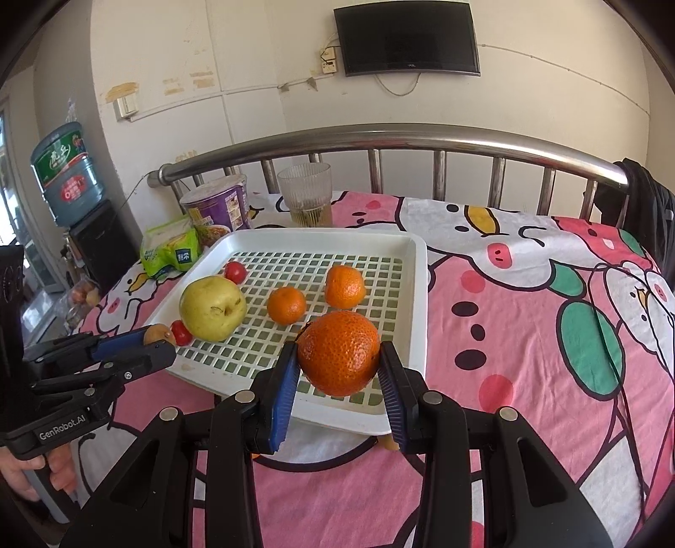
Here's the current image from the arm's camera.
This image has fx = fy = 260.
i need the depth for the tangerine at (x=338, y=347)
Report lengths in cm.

around 10.3 cm

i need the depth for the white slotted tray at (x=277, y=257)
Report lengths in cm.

around 36.9 cm

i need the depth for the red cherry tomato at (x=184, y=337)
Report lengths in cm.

around 24.9 cm

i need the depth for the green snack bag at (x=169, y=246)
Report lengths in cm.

around 36.6 cm

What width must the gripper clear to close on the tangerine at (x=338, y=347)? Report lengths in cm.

around 3.7 cm

